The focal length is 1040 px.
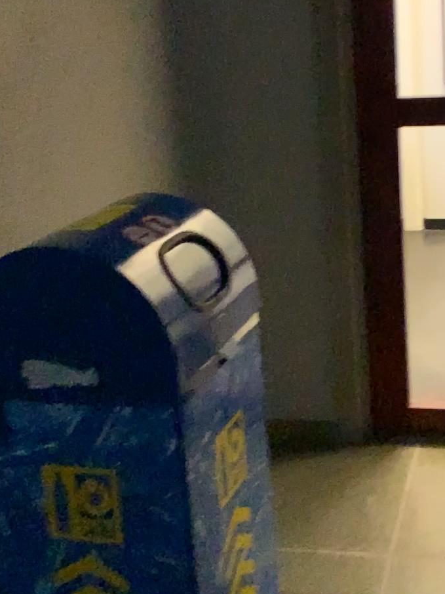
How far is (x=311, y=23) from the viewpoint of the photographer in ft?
9.78

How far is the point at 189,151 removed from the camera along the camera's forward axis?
3.24 metres

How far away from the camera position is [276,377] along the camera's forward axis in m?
3.36

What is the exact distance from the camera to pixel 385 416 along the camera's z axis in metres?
3.34

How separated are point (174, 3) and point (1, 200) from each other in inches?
45.8

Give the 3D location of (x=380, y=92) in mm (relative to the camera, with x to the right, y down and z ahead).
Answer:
(469, -609, 3045)

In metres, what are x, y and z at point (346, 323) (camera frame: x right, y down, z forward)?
(0.38, 0.08, 3.21)

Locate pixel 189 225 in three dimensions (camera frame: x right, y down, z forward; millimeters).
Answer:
(-56, -121, 1752)

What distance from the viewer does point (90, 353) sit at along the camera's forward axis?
1582mm

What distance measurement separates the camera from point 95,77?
2607 millimetres

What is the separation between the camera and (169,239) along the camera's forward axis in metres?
1.71

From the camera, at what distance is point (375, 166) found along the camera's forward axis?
3080mm

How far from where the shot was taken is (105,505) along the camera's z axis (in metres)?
1.66
